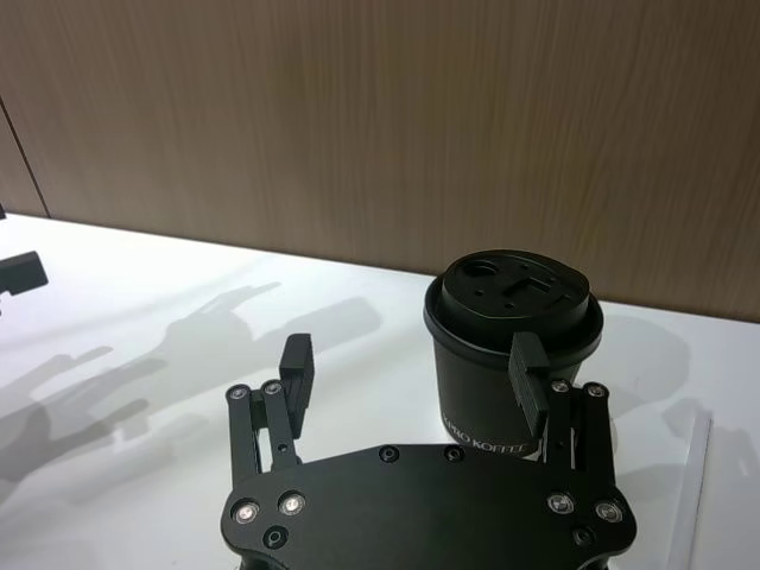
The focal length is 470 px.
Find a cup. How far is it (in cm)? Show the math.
Pixel: (482, 368)
Endpoints: (434, 340), (581, 362)
Size in pixels = sqrt((581 - 434)^2 + (362 - 340)^2) = 149 px
Physical size: about 6.8 cm
Depth = focal length * physical size / size in pixels = 470 * 6.8 / 149 = 21.4 cm
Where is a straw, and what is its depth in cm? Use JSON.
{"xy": [698, 472], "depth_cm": 26.4}
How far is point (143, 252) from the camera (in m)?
0.517
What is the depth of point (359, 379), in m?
0.349
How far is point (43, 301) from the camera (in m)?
0.439
